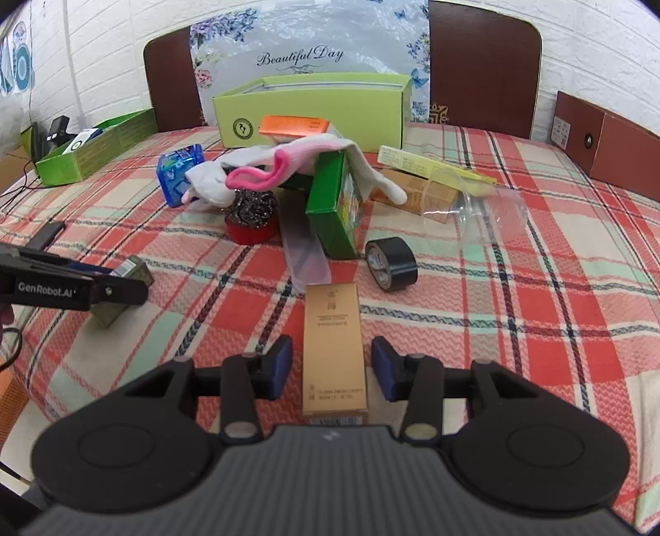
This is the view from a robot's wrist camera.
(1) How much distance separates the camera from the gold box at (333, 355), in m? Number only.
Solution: 0.132
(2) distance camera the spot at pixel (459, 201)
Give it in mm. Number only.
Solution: 263
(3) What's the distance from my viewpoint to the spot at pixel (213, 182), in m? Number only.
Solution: 0.211
